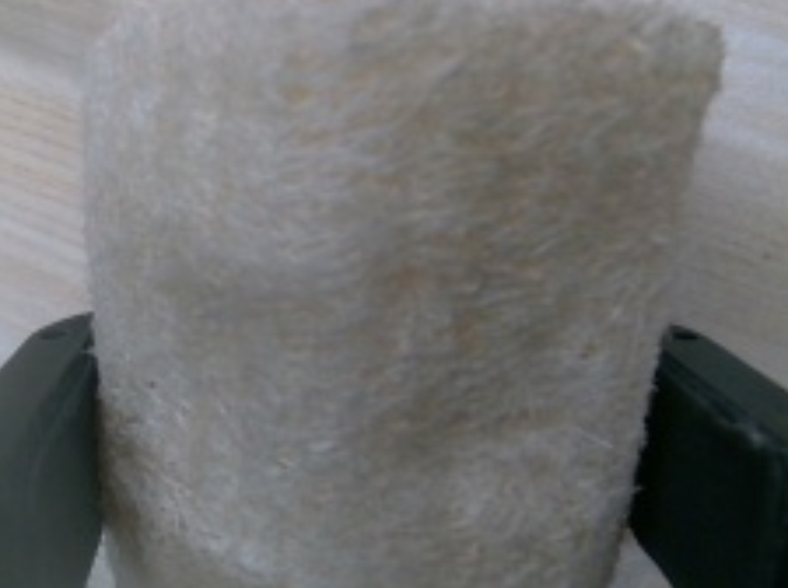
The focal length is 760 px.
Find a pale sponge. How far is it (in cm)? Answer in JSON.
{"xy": [390, 152], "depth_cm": 5.6}
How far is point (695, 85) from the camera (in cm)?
6.0
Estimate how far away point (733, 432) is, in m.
0.071
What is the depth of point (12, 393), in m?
0.079
